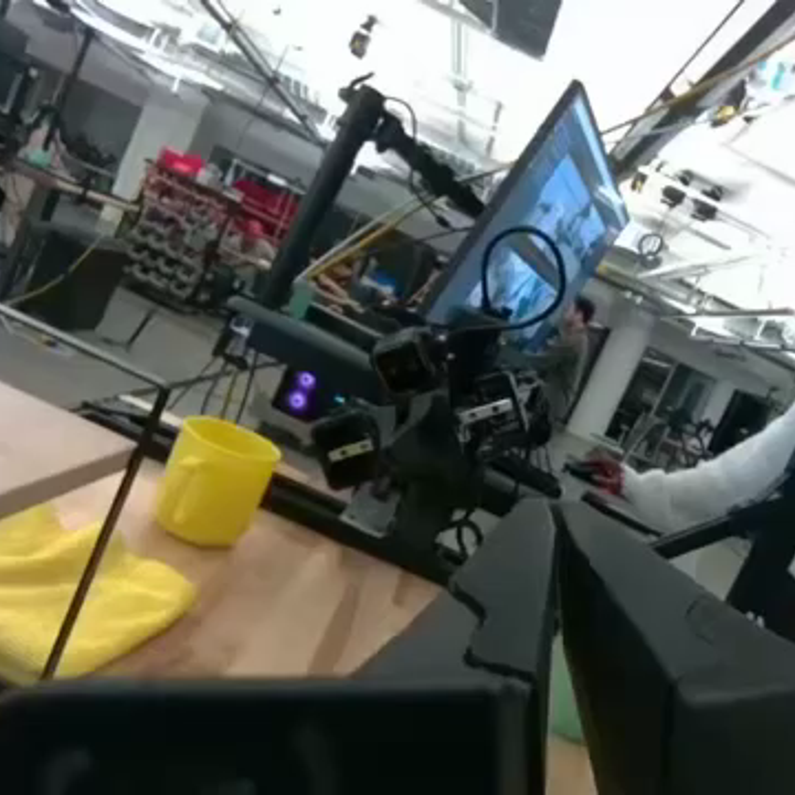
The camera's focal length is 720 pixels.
With the gripper camera view in mind, would the yellow mug @ x=226, y=460 be narrower than 4.5 cm?
no

Would moving the yellow mug @ x=226, y=460 left or right bring it to the horizontal centre of the image?
right

